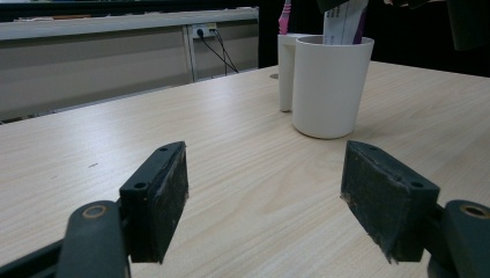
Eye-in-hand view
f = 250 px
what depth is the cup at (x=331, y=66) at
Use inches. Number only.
9.1
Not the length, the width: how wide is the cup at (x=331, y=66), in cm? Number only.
6.9
